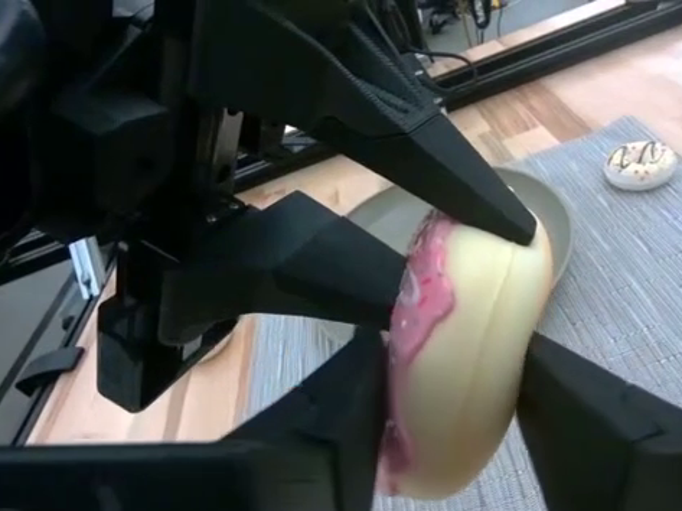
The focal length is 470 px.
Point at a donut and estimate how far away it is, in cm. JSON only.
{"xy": [479, 279], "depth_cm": 9.2}
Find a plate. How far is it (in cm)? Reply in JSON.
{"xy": [390, 215], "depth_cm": 40.7}
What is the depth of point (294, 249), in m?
0.12
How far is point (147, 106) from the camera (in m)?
0.10
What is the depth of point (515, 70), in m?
0.54
